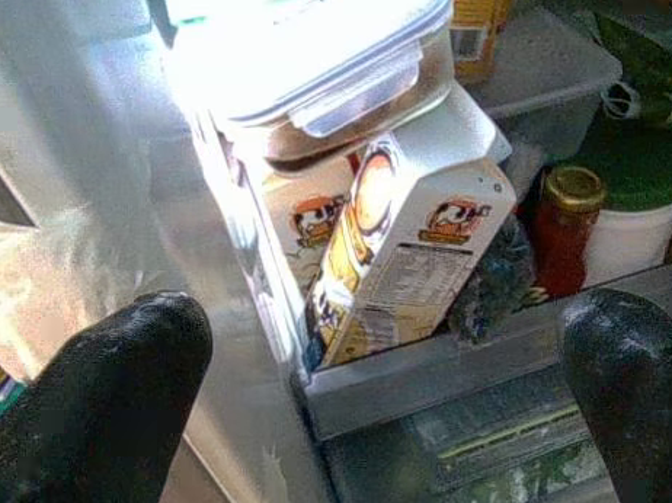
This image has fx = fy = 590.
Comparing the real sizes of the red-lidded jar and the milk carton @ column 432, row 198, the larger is the milk carton.
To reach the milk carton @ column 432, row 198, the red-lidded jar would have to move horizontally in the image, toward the left.
